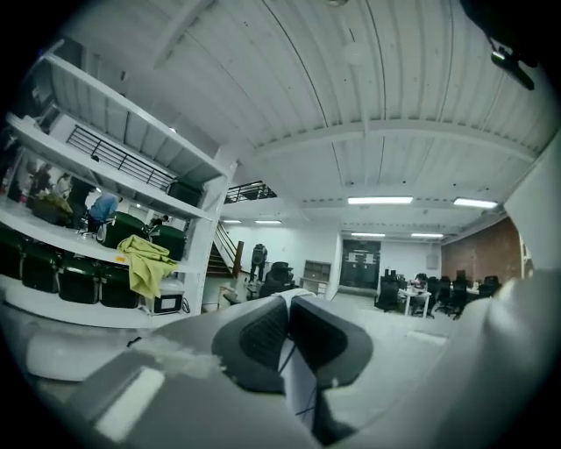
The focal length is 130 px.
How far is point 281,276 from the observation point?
1.194 metres

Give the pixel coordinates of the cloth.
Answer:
(302,386)

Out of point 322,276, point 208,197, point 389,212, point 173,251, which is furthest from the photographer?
point 322,276

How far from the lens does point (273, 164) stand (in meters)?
2.320

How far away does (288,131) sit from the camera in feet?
5.179

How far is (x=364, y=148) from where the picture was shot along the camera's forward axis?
5.076 feet

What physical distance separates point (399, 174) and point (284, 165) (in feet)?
6.765

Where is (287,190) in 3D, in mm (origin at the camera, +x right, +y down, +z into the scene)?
(45, -938, 3066)

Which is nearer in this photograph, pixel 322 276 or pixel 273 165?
pixel 273 165

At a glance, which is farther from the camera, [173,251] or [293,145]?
[293,145]

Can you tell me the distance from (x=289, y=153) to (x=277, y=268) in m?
1.804

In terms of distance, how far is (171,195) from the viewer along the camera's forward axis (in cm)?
77.8

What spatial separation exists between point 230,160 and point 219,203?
933 mm

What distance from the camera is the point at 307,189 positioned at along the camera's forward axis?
2.980 meters

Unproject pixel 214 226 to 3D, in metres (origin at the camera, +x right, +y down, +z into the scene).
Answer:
(-0.568, -0.027, 0.972)

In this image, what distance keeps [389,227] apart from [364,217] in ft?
3.870

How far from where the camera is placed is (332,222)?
13.967 ft

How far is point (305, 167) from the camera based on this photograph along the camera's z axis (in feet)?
7.445
